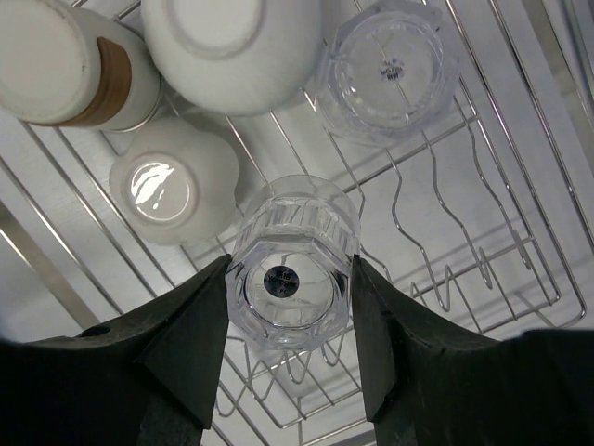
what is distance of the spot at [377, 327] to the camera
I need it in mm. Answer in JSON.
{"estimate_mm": 95}
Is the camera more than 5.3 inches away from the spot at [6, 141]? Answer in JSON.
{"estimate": true}
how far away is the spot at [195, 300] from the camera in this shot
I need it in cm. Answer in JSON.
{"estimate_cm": 10.0}
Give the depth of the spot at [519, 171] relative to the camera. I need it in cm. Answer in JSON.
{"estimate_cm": 29.9}
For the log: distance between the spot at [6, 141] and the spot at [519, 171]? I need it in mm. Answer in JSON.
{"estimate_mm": 432}
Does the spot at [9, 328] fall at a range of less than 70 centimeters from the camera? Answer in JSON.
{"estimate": true}
